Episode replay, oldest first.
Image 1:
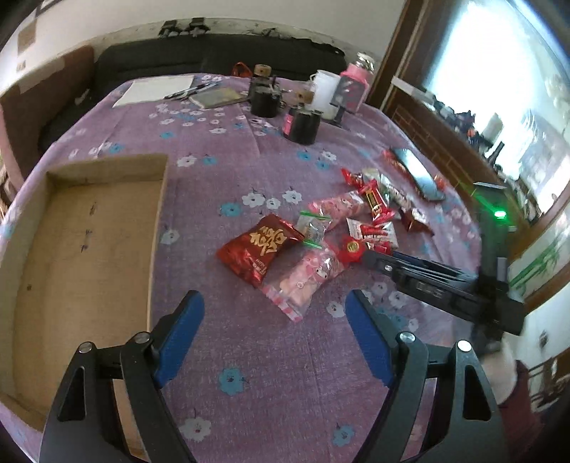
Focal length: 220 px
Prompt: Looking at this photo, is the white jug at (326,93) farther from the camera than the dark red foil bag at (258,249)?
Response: yep

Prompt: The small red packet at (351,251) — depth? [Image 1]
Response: 222 millimetres

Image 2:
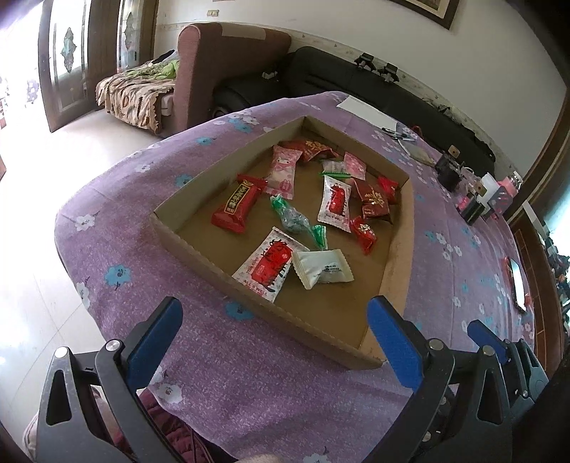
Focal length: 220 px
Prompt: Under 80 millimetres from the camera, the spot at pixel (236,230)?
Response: nope

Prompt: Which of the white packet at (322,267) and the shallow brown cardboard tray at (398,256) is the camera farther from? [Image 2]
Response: the shallow brown cardboard tray

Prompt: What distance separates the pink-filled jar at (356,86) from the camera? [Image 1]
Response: 362 millimetres

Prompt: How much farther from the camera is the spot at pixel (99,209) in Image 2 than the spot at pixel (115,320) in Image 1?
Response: 25 millimetres

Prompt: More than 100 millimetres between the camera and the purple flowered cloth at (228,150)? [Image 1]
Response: yep

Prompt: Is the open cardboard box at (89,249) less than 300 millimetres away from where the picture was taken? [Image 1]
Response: yep

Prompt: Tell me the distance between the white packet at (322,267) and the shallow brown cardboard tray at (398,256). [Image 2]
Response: 98 millimetres

